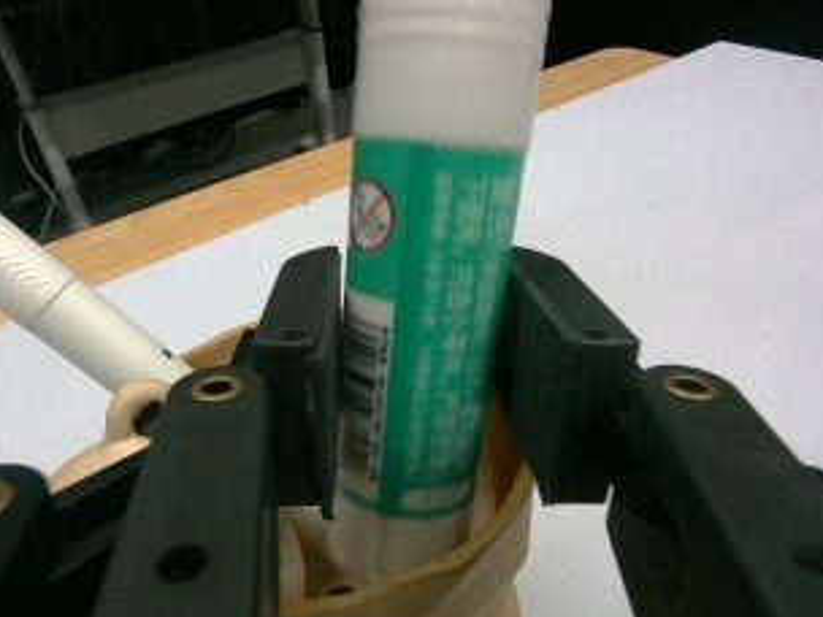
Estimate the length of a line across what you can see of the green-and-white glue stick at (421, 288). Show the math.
Real size ≈ 2.1 cm
Endpoints: (348, 284), (502, 293)
Size in pixels = sqrt((502 - 348)^2 + (293 - 284)^2) = 154 px
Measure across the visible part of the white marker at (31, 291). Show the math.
Real size ≈ 1.2 cm
Endpoints: (12, 317), (56, 258)
Size in pixels = sqrt((56 - 12)^2 + (317 - 258)^2) = 74 px
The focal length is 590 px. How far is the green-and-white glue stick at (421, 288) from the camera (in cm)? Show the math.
Distance from the camera = focal length * real size / size in pixels = 590 * 2.1 / 154 = 8.0 cm
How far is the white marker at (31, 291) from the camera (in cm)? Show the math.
Distance from the camera = focal length * real size / size in pixels = 590 * 1.2 / 74 = 9.6 cm
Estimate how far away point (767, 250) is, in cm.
26.2
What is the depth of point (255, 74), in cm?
160.4
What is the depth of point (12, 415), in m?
0.22
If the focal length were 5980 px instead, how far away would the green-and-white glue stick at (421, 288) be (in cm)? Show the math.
Distance from the camera = focal length * real size / size in pixels = 5980 * 2.1 / 154 = 81.5 cm
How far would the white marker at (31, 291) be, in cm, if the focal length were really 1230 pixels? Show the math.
Distance from the camera = focal length * real size / size in pixels = 1230 * 1.2 / 74 = 19.9 cm
